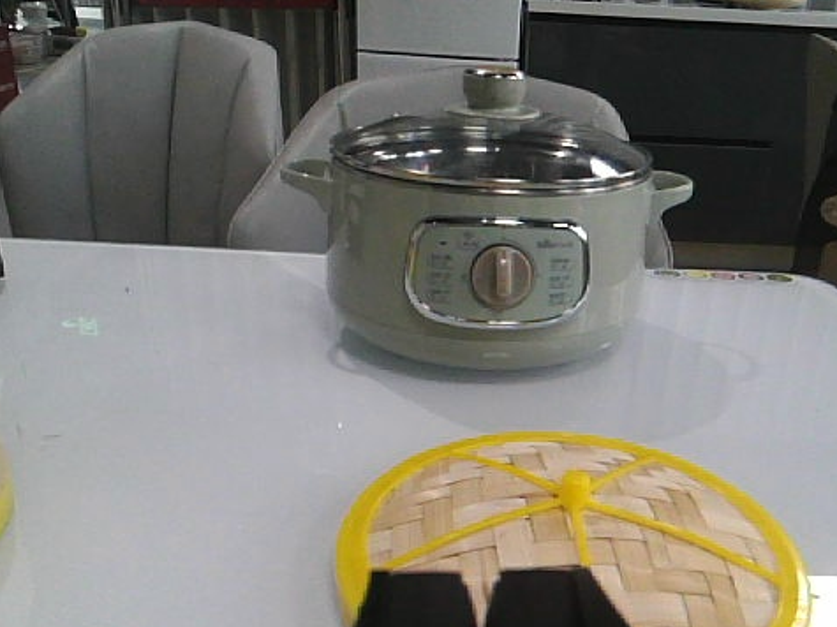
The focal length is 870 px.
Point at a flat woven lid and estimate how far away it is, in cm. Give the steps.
Position in the image: (619, 527)
Endpoints: (356, 502), (809, 616)
Size in the image = sqrt((809 - 356)^2 + (616 - 502)^2) = 467 px
Actual size ≈ 21.7 cm
Depth = focal length * actual size / size in the image = 870 * 21.7 / 467 = 40.4 cm
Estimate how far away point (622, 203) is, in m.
0.60
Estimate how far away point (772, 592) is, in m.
0.38
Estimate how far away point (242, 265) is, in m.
0.83
